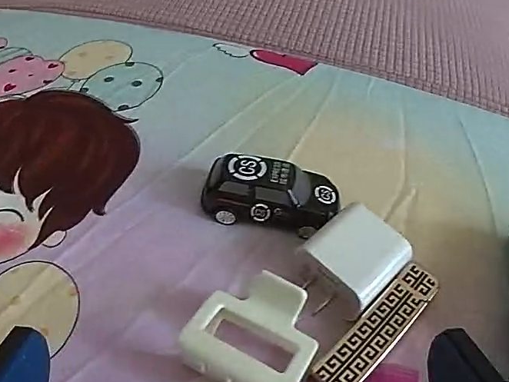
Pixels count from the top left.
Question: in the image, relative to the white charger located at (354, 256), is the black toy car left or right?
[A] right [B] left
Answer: [B] left

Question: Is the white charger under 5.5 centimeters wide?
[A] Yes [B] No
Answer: [A] Yes

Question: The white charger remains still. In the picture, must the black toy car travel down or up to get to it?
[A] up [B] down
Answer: [B] down

